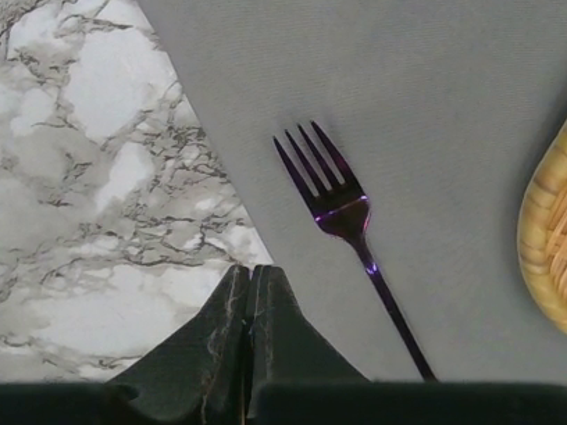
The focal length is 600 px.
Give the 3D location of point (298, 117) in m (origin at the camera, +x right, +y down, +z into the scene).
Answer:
(0.006, -0.039, 0.248)

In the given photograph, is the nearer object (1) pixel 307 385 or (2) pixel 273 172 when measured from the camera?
(1) pixel 307 385

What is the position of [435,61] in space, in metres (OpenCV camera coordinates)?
(0.058, -0.057, 0.227)

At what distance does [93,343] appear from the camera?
320 millimetres

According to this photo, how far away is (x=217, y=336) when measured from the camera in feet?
0.317

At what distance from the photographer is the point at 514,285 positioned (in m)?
0.266

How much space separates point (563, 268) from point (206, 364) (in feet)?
0.630

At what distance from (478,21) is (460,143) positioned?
0.047 m

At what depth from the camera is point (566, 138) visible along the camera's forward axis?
0.690 ft

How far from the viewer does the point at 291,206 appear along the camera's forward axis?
0.268 metres

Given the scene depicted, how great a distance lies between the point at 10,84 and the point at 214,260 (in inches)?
4.78

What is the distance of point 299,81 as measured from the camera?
24.1 centimetres

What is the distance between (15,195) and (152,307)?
0.086m

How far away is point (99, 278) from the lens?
0.303m

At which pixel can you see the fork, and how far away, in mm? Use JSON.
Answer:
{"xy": [346, 217], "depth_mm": 257}

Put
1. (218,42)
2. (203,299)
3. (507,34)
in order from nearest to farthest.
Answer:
(507,34)
(218,42)
(203,299)

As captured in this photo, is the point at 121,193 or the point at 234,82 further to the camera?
the point at 121,193

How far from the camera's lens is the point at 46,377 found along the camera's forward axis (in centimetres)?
33.5
